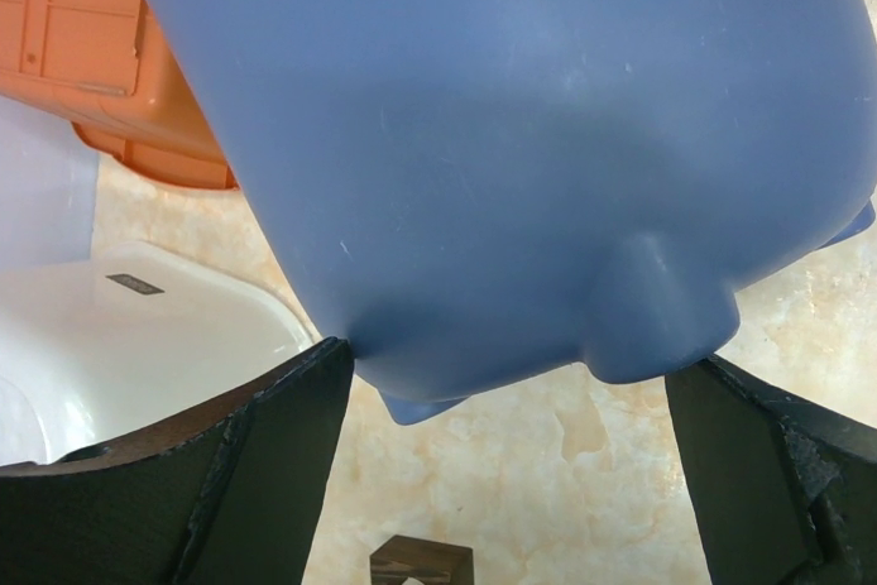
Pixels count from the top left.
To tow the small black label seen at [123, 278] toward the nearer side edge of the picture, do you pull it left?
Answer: Yes
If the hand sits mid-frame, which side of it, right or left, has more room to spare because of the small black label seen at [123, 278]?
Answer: Right
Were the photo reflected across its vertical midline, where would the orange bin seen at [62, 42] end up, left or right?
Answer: Right
